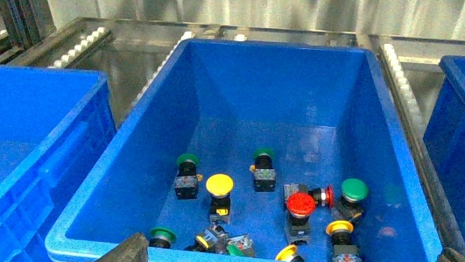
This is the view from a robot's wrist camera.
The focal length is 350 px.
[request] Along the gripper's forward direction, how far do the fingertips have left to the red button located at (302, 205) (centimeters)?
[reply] 32.7 cm
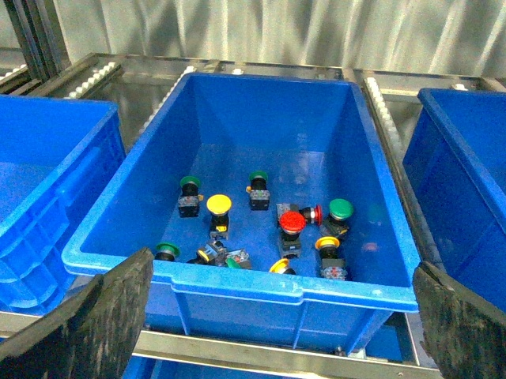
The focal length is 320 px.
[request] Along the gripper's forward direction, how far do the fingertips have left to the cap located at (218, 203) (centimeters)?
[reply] 37.2 cm
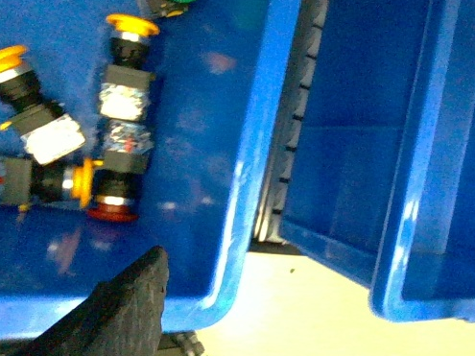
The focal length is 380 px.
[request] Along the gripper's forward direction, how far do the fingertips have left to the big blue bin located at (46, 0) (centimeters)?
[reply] 22.0 cm
